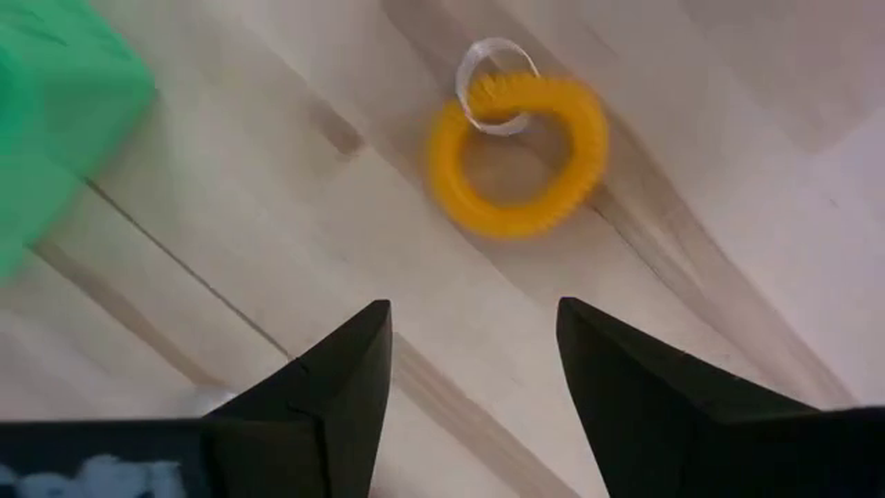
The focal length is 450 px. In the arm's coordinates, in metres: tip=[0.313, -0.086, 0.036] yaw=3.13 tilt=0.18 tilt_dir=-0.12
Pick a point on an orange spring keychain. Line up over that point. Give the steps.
Orange spring keychain: pixel (502, 96)
Where the gripper would land: (496, 257)
Offset right in the picture ≈ -0.001 m
Offset up in the picture ≈ 0.051 m
Picture right, in the arm's axes = (cos(yaw), sin(yaw)) = (cos(3.13), sin(3.13)) = (-1.000, 0.012)
Picture up, in the arm's axes = (-sin(yaw), cos(yaw)) = (-0.012, -1.000)
Move = offset right × picture right + offset up × picture up = -0.001 × (-1.000, 0.012) + 0.051 × (-0.012, -1.000) = (0.000, -0.051) m
Target = tip + move = (0.313, -0.086) + (0.000, -0.051) = (0.313, -0.137) m
Length of the move = √(0.000² + (-0.051)²) = 0.051 m
Lined up to begin with (within 0.02 m)? 0.051 ≥ 0.02, so no
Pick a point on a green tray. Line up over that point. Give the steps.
Green tray: pixel (75, 78)
Where the gripper would land: (496, 257)
Offset right in the picture ≈ -0.099 m
Offset up in the picture ≈ 0.055 m
Picture right, in the arm's axes = (cos(yaw), sin(yaw)) = (cos(3.13), sin(3.13)) = (-1.000, 0.012)
Picture up, in the arm's axes = (-sin(yaw), cos(yaw)) = (-0.012, -1.000)
Move = offset right × picture right + offset up × picture up = -0.099 × (-1.000, 0.012) + 0.055 × (-0.012, -1.000) = (0.098, -0.056) m
Target = tip + move = (0.313, -0.086) + (0.098, -0.056) = (0.411, -0.142) m
Length of the move = √(0.098² + (-0.056)²) = 0.113 m
Lined up to begin with (within 0.02 m)? 0.113 ≥ 0.02, so no
